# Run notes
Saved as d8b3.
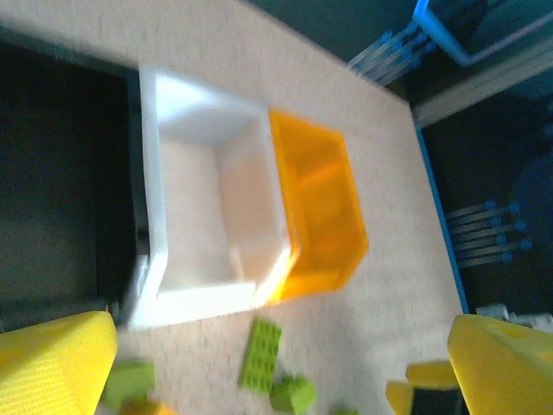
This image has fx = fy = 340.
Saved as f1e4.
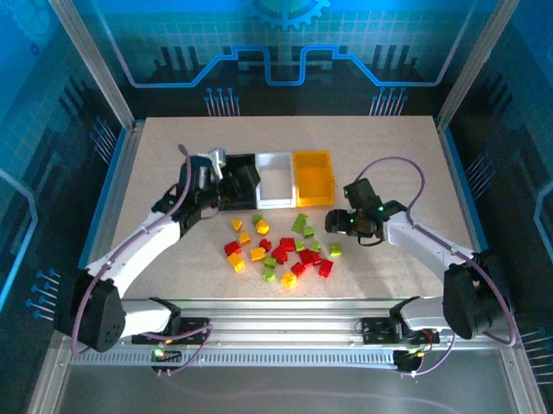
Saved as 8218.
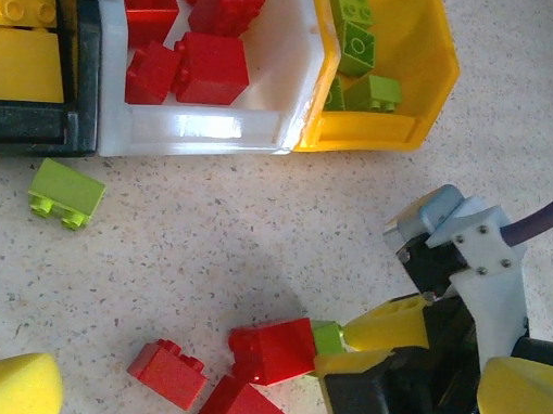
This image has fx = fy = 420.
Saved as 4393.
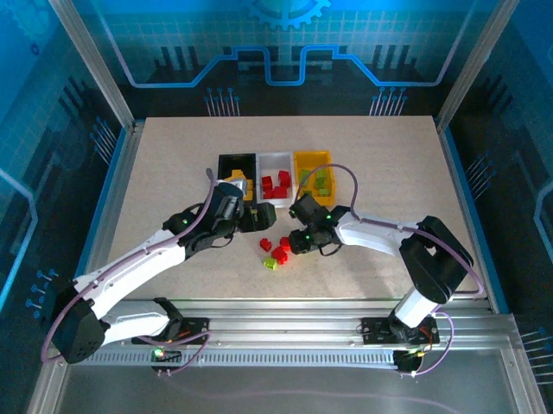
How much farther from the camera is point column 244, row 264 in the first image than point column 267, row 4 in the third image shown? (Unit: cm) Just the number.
4.2

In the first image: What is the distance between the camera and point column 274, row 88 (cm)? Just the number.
46.8

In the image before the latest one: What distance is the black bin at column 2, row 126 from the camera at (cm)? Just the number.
19.2

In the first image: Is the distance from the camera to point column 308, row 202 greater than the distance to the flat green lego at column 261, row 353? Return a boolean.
true

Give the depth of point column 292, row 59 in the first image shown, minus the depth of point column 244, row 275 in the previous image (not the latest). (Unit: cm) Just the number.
24.6

